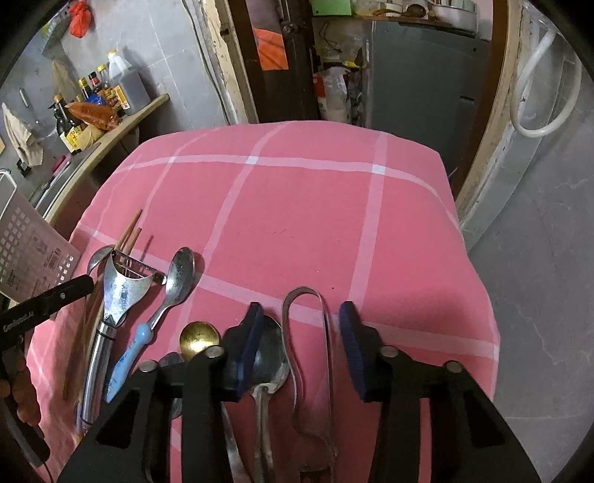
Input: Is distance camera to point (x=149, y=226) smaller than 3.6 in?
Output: No.
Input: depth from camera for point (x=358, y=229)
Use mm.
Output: 132 mm.
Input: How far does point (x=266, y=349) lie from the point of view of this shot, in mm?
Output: 113 mm.
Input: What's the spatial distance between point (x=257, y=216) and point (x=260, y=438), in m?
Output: 0.134 m.
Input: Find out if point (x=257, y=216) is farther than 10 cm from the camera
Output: Yes.
